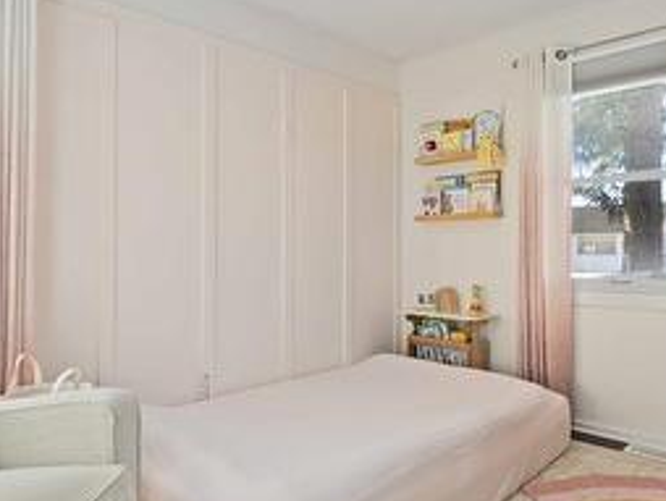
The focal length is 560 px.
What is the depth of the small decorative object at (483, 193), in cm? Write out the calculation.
Endpoints: (487, 169), (487, 215)
Actual size: about 29.0 cm
Size in pixels = 215 - 169 = 46 px
Depth = focal length * actual size / size in pixels = 560 * 29.0 / 46 = 353.0 cm
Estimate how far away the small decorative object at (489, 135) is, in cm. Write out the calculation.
Endpoints: (488, 110), (489, 167)
Actual size: about 36.4 cm
Size in pixels = sqrt((489 - 488)^2 + (167 - 110)^2) = 57 px
Depth = focal length * actual size / size in pixels = 560 * 36.4 / 57 = 357.6 cm
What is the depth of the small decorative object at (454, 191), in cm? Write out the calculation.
Endpoints: (454, 172), (454, 214)
Actual size: about 27.4 cm
Size in pixels = 214 - 172 = 42 px
Depth = focal length * actual size / size in pixels = 560 * 27.4 / 42 = 365.3 cm
